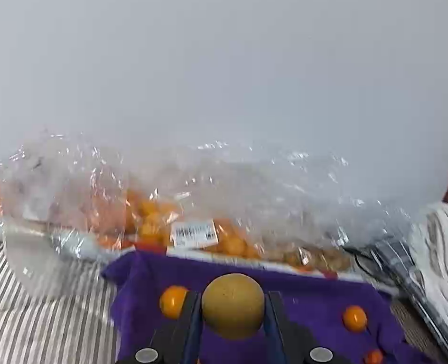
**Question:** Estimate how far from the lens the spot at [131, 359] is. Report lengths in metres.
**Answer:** 0.068 metres

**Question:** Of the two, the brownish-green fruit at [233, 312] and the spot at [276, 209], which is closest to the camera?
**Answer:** the brownish-green fruit at [233, 312]

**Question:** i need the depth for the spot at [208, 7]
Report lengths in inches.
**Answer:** 14.0 inches

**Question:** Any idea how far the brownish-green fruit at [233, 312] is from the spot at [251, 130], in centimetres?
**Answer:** 36.1 centimetres

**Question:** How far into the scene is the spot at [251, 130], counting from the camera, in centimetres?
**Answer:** 43.9 centimetres

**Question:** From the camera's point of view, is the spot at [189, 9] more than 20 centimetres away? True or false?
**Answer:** true

